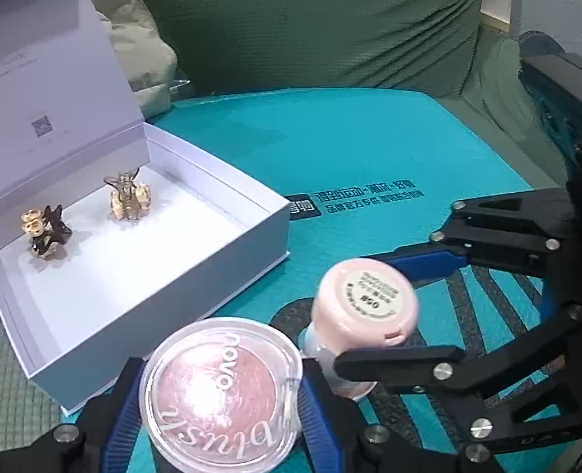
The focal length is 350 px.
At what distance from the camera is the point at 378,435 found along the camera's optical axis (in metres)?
0.07

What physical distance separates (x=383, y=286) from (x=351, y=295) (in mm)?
17

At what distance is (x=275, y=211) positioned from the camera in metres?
0.26

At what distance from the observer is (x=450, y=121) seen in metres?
0.57

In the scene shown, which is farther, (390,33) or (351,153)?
(390,33)

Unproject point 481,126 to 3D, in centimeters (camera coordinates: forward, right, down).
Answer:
(65.9, 42.0, -24.1)

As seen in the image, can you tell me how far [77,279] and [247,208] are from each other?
16.3 cm

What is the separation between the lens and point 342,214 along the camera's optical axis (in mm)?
363

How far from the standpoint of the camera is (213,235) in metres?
0.31

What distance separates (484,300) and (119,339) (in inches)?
12.41

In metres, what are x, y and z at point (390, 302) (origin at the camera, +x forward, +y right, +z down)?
(0.146, 0.044, 0.027)

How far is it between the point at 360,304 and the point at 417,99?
594 mm

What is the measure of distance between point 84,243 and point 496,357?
13.07 inches

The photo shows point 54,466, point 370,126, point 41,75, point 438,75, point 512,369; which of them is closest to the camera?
point 54,466

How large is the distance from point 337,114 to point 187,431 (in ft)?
1.71

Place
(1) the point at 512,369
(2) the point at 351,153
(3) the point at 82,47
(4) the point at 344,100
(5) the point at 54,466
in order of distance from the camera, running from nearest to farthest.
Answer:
(5) the point at 54,466
(1) the point at 512,369
(3) the point at 82,47
(2) the point at 351,153
(4) the point at 344,100

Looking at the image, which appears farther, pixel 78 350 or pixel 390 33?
pixel 390 33

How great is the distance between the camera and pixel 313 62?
61.0cm

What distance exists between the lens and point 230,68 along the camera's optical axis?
22.23 inches

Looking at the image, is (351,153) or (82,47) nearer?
(82,47)

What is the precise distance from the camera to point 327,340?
146 millimetres

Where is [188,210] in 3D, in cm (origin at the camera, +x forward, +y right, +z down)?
(33.6, -10.0, -2.7)

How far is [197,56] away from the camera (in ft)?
1.74
